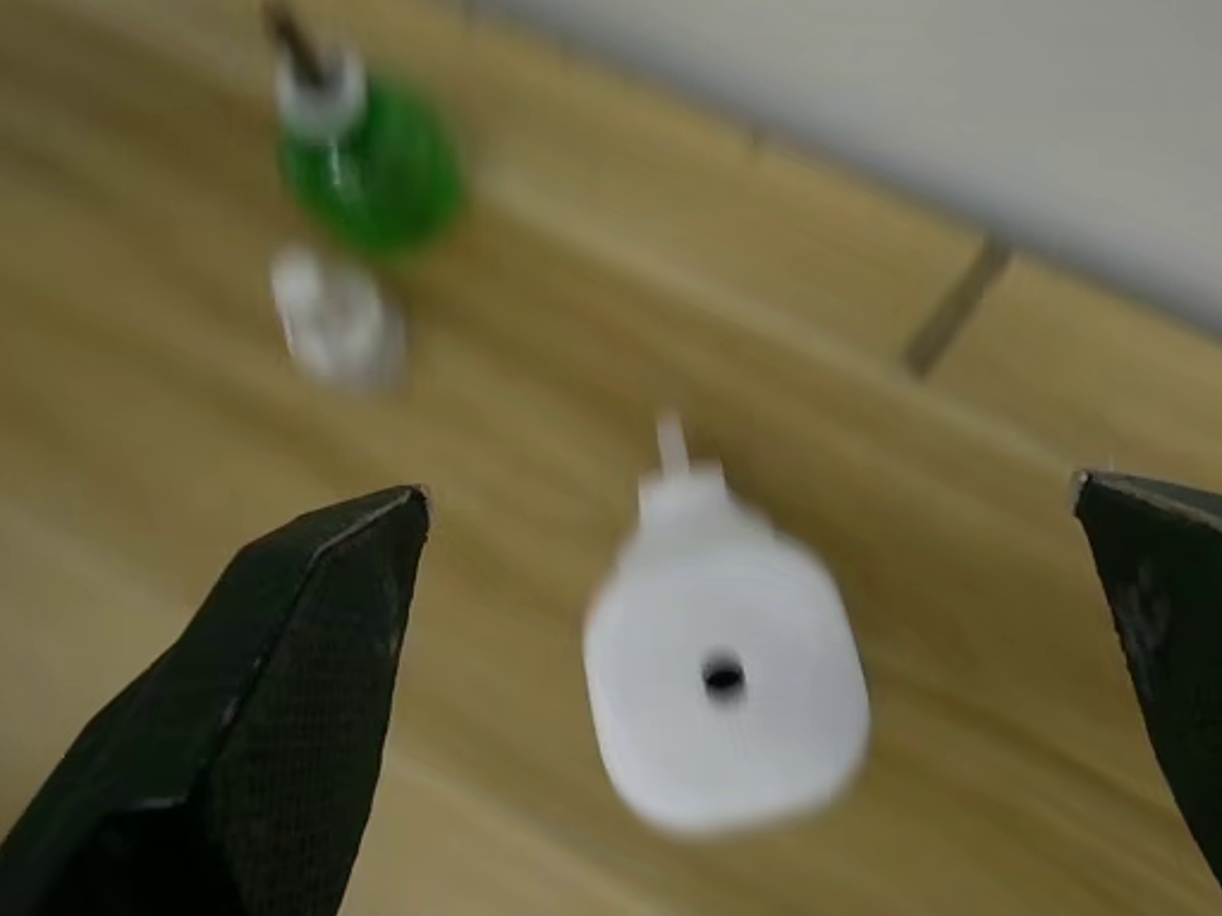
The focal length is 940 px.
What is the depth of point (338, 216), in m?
0.25
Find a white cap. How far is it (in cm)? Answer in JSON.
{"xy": [345, 331], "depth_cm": 24.5}
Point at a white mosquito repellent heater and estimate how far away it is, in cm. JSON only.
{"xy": [728, 689], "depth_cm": 19.3}
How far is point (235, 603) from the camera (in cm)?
7.0
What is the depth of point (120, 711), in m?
0.06
